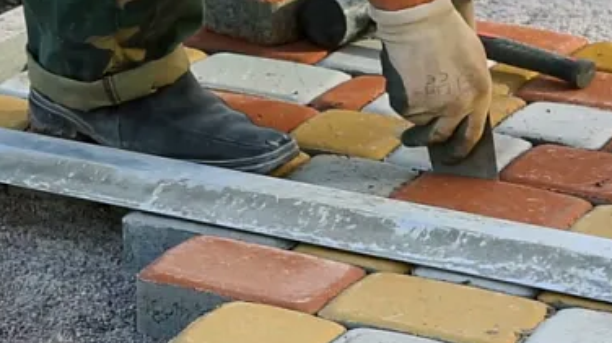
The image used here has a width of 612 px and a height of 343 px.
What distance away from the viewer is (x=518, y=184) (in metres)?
2.28

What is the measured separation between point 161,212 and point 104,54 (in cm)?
30

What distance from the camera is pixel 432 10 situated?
2103 mm

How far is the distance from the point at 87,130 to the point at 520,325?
80 cm

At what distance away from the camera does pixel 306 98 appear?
262 centimetres

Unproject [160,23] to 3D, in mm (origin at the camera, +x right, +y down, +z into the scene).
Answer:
(-207, -210, 2328)

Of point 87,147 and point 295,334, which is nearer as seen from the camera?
point 295,334

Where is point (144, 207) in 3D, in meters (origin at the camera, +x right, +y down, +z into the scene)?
(-0.21, 0.05, 2.14)

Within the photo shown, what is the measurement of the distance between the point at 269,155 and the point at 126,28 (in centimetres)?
27

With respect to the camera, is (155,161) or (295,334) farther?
(155,161)

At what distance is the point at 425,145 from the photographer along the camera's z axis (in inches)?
89.7

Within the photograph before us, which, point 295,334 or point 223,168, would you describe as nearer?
point 295,334

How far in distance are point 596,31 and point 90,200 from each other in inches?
46.1

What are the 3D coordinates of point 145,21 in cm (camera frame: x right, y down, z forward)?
(-23, -21, 230)

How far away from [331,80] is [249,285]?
2.63ft

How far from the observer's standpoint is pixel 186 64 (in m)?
2.41

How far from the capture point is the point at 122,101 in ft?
7.72

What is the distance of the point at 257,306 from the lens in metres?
1.90

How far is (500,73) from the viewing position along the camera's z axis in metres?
2.71

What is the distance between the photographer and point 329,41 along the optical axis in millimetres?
2847

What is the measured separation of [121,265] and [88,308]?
0.11m
